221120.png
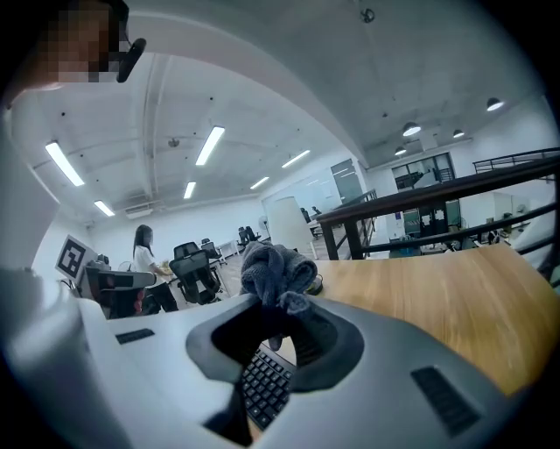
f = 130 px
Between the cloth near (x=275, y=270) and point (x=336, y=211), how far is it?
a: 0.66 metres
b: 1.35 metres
a

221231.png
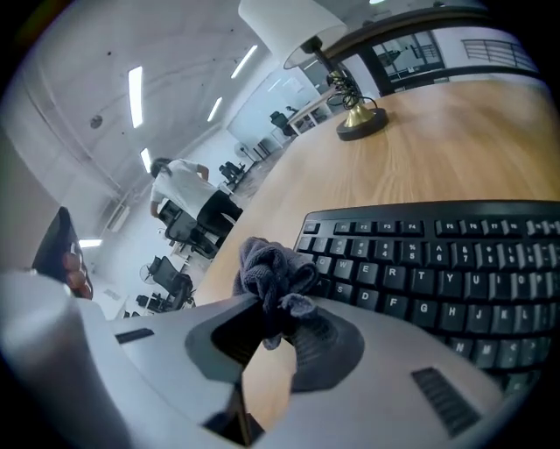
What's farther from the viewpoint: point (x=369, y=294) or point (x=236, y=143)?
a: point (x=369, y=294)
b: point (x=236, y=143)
b

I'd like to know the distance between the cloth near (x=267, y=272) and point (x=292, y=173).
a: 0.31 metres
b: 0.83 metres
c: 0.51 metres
a

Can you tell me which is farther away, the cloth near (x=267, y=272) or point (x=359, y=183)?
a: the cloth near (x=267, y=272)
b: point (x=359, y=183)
b

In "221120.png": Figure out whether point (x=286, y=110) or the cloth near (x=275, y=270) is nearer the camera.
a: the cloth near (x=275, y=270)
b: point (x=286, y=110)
a

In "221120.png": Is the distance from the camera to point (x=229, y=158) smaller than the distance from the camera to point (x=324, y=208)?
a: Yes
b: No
a

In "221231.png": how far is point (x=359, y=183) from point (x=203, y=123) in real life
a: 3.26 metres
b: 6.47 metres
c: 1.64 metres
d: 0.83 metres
b

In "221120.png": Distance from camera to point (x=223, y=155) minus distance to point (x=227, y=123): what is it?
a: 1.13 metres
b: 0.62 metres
a

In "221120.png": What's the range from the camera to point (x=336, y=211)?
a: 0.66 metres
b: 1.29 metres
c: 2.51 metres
a

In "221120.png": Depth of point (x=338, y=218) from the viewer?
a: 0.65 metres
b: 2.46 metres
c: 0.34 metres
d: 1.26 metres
a

